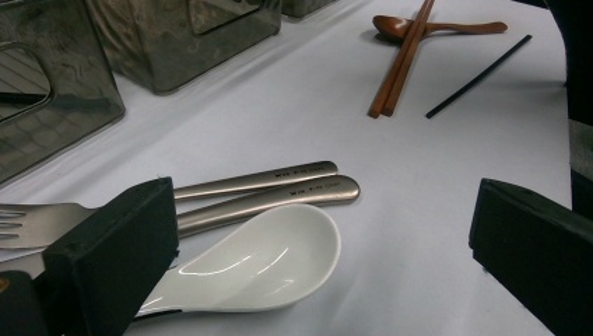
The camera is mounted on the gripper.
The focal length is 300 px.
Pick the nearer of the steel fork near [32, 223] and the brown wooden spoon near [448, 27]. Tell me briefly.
The steel fork is in front.
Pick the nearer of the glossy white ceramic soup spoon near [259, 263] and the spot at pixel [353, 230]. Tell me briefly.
The glossy white ceramic soup spoon near [259, 263] is in front.
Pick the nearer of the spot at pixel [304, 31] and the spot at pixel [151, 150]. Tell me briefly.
The spot at pixel [151, 150] is in front.
